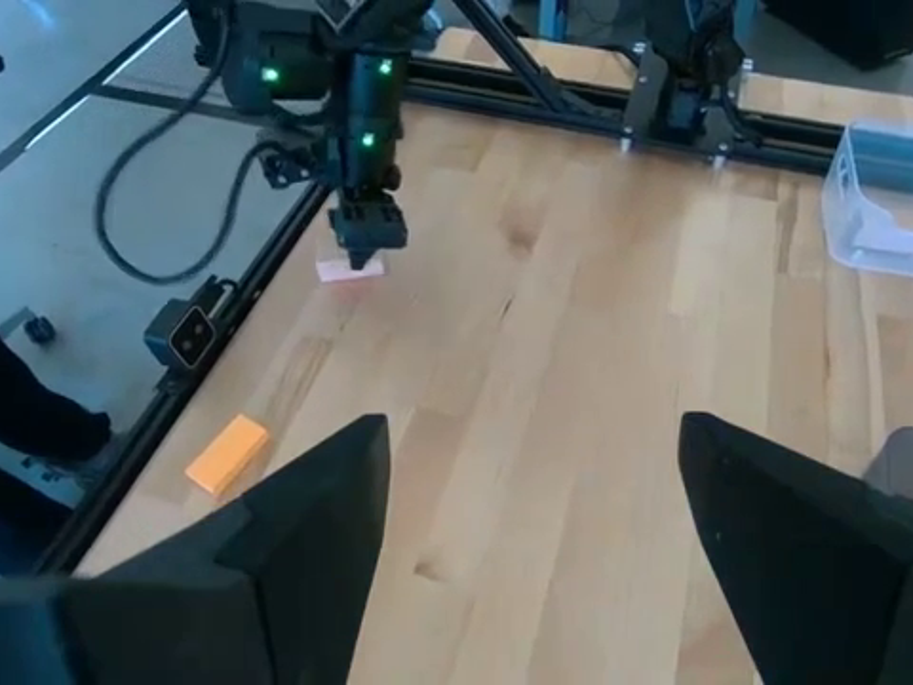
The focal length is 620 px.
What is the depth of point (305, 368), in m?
0.554
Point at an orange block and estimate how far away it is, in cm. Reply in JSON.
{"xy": [231, 450], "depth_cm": 49.4}
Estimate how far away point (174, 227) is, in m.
1.913
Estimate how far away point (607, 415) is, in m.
0.519
